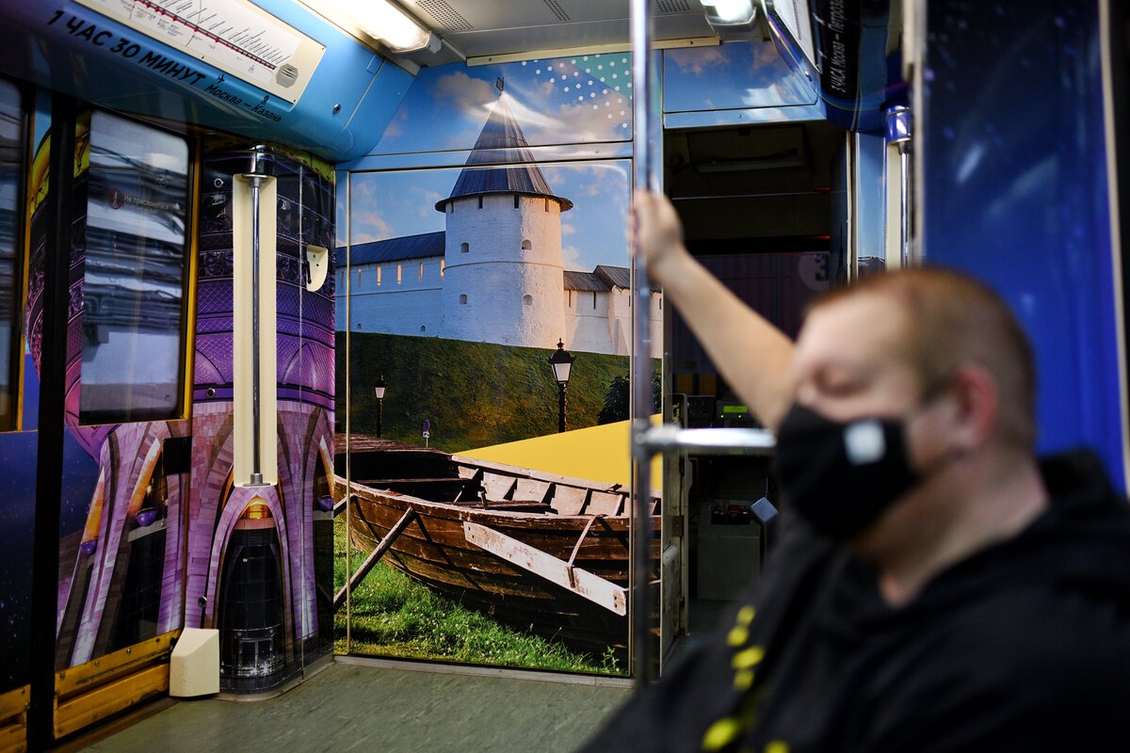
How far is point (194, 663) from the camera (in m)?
3.357
